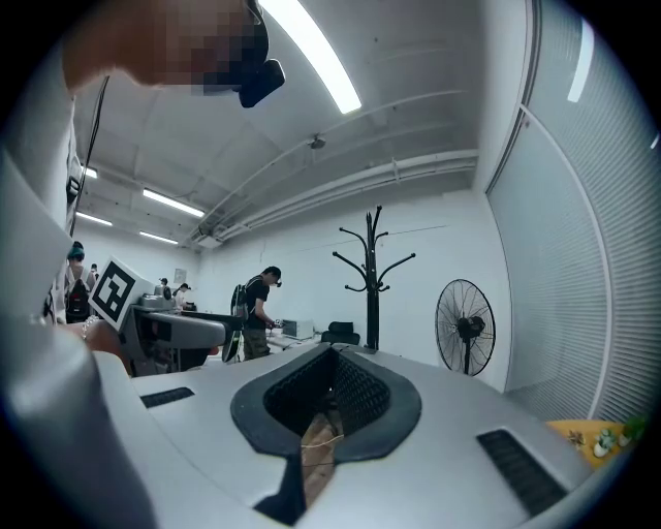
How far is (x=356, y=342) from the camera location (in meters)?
1.70

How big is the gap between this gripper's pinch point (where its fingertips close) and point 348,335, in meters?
1.91

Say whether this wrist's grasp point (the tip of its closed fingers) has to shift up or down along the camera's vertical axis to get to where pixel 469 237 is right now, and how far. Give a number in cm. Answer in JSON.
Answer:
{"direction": "up", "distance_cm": 37.4}

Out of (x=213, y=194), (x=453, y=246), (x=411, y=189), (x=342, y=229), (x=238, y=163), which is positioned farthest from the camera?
(x=213, y=194)

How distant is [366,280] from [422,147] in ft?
7.74

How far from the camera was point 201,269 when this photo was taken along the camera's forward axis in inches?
188.95

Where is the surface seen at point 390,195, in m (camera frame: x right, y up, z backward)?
(0.863, 1.007, -2.119)

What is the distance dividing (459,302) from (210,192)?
183.56 inches

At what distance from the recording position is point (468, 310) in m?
0.95

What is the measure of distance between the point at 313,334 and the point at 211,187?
366.2cm

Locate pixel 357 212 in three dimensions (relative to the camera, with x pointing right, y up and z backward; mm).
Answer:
(389, 790, -2305)

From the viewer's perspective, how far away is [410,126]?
4.960 ft

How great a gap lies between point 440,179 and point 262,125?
8.904 ft

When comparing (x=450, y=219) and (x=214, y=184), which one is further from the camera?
(x=214, y=184)

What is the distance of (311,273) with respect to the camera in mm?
2434

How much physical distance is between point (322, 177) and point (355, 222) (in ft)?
3.40

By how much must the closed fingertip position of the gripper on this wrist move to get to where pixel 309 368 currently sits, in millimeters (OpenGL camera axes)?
(-6, -7, 26)

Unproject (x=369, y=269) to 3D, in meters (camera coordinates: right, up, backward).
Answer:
(0.169, -0.024, -0.706)

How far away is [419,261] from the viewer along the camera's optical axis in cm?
175.3

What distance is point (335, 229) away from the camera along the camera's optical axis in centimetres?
241.5

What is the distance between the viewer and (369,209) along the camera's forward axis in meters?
2.23

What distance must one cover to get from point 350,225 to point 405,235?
810mm

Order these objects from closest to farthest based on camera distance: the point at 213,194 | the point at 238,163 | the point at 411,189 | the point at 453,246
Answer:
the point at 453,246 < the point at 411,189 < the point at 238,163 < the point at 213,194

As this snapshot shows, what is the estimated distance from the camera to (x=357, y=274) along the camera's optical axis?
208.6 cm

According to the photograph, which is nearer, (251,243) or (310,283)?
(310,283)

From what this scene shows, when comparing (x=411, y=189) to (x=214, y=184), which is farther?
(x=214, y=184)

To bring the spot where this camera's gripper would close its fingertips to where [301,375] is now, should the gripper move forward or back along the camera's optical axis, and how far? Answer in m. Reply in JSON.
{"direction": "back", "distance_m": 0.034}
